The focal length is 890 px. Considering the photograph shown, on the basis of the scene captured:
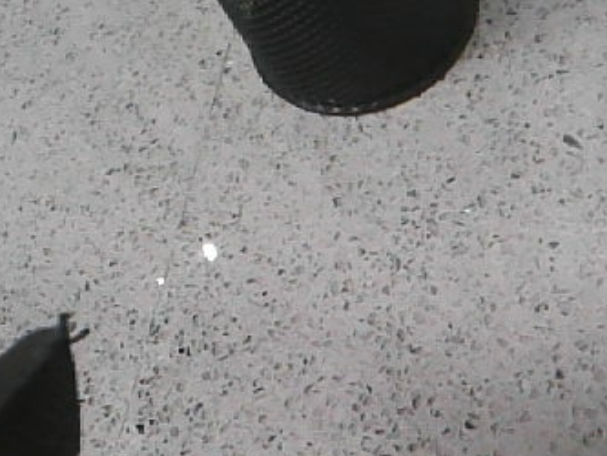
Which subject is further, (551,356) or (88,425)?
(88,425)

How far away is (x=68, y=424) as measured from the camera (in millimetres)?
113

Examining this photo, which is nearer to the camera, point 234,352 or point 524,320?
point 524,320

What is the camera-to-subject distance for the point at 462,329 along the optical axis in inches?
9.93

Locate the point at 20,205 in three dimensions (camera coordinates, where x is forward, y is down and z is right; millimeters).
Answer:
(318, -8, -97)

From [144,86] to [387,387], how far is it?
143 mm

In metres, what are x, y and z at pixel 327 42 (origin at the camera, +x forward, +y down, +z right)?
(0.259, -0.054, 0.007)

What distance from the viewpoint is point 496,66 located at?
28.1cm

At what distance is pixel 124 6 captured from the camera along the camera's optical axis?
342 millimetres

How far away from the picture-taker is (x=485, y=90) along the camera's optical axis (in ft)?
0.915

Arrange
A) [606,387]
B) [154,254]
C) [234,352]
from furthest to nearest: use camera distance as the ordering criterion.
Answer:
[154,254], [234,352], [606,387]

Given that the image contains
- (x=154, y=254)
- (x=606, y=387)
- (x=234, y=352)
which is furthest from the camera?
(x=154, y=254)

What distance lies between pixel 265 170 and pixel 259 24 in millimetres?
55

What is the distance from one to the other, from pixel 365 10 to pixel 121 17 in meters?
0.129

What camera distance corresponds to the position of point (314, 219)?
0.280 meters

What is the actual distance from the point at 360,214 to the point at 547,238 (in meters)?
0.058

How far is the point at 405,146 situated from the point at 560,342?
0.255 feet

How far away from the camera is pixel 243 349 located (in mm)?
271

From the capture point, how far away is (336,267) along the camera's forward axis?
0.272 meters

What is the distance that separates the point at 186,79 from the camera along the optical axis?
12.53 inches

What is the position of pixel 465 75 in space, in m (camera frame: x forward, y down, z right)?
(0.283, -0.049, 0.053)

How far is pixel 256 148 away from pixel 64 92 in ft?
0.275
